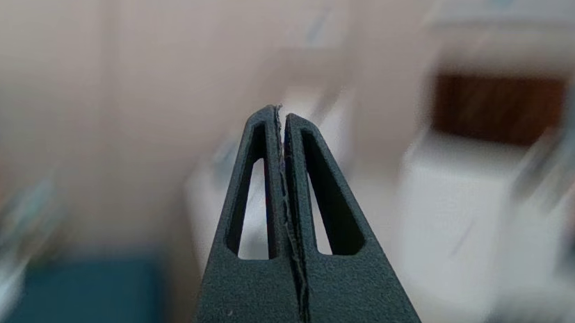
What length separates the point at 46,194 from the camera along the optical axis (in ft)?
4.746

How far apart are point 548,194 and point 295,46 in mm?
1151

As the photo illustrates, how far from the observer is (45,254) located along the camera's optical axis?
55.37 inches

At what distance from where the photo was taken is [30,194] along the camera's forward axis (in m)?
1.426

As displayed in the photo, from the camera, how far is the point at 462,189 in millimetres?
605

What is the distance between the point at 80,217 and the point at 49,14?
693 mm

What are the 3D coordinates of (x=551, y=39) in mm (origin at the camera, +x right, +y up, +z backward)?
(322, 152, -587)

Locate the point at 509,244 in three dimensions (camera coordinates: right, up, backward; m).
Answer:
(0.276, -0.103, -0.603)

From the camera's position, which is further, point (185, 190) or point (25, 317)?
point (185, 190)

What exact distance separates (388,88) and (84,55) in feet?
3.510

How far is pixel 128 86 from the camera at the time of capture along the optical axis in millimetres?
1478

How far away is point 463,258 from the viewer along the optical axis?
61.5 centimetres

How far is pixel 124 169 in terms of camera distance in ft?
5.030

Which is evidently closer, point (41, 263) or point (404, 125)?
point (41, 263)

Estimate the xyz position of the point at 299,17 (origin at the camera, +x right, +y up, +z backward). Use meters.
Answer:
(0.037, 0.500, -1.558)

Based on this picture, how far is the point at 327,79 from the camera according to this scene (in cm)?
162.9

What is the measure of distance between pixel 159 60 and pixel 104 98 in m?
0.228

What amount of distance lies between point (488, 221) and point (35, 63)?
4.539ft

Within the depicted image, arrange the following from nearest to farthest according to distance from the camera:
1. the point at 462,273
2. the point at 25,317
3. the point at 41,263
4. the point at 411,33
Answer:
the point at 462,273
the point at 25,317
the point at 41,263
the point at 411,33

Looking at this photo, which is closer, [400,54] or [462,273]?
[462,273]

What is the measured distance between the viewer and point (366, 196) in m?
1.296

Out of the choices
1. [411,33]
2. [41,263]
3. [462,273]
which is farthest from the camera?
[411,33]

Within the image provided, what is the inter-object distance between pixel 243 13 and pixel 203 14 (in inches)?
5.33
